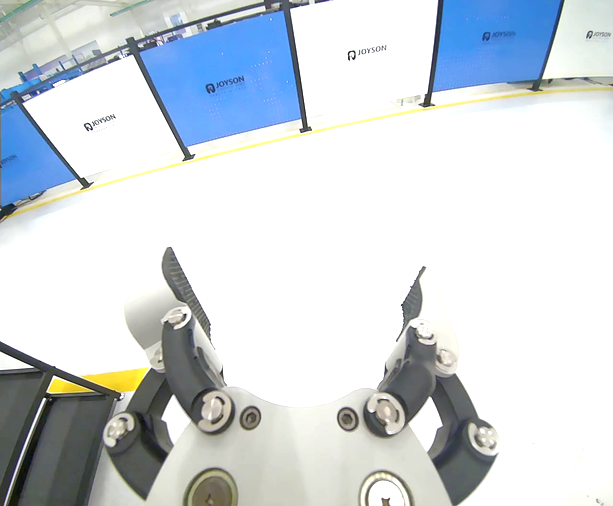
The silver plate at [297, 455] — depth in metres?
Approx. 0.053 m.
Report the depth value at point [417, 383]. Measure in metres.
Approx. 0.069 m.
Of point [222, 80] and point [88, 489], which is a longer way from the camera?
Point [222, 80].
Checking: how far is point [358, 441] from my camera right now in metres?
Approx. 0.055 m.
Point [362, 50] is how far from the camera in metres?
Approx. 2.114 m.
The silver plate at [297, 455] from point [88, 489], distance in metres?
Approx. 1.294 m.
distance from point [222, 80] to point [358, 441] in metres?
Approx. 2.860 m.
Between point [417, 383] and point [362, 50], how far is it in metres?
Approx. 2.958 m.
